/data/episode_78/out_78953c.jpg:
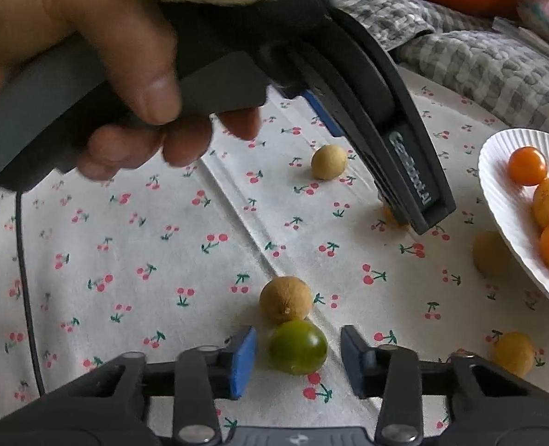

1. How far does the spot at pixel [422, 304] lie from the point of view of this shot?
0.18 metres
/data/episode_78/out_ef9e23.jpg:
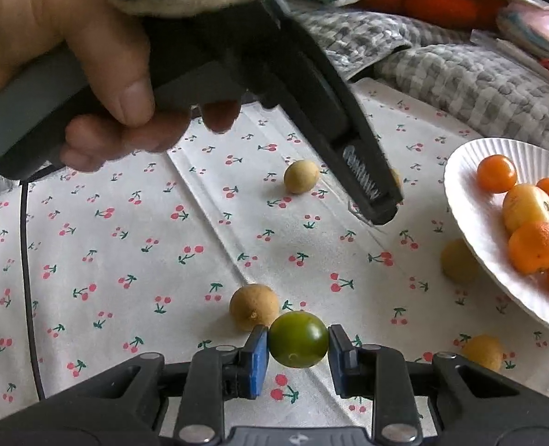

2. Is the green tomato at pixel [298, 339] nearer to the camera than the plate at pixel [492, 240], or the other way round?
the green tomato
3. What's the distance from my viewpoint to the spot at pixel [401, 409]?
0.06 metres
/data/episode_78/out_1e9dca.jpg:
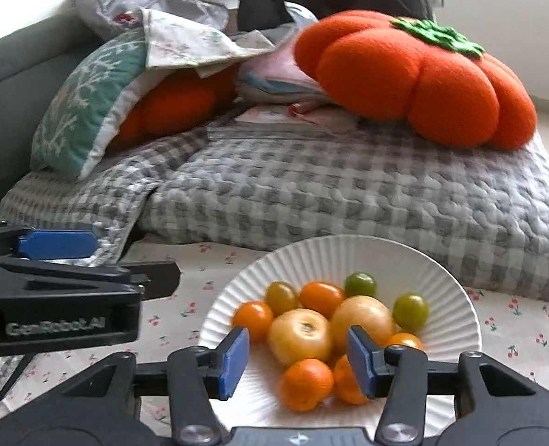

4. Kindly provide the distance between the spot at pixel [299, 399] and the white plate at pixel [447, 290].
0.14 metres
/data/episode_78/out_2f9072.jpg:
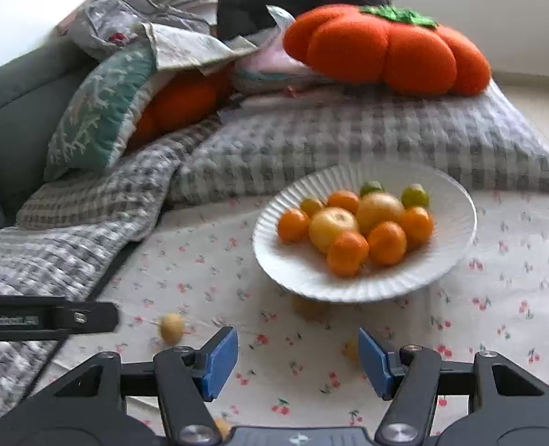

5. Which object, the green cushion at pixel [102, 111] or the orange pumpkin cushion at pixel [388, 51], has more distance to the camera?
the green cushion
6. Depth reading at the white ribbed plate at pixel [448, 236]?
0.27 metres
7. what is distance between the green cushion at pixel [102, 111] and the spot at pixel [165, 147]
0.14 metres
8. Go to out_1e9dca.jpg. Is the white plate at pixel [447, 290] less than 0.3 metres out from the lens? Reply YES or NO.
YES
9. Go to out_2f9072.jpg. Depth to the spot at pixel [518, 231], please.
0.29 metres
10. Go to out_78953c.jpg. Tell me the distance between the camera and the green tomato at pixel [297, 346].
0.15 metres
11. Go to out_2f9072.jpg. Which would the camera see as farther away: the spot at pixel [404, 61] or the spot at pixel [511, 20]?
the spot at pixel [511, 20]
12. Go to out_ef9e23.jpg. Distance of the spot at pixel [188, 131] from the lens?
0.34 metres
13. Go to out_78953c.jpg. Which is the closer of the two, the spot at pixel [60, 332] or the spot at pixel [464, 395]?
the spot at pixel [464, 395]
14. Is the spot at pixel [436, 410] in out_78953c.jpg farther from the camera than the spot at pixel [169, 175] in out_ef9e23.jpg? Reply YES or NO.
NO
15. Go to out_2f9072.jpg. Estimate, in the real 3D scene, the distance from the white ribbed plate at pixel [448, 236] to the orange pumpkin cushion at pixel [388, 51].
0.30 metres
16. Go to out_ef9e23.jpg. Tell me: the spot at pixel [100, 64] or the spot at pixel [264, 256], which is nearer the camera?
the spot at pixel [100, 64]
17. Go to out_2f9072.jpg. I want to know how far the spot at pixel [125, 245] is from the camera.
0.46 metres
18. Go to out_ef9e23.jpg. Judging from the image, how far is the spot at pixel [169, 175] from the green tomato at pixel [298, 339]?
0.21 metres
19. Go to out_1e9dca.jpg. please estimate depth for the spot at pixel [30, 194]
0.59 metres
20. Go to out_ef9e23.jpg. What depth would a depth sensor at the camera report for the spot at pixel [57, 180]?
0.29 metres
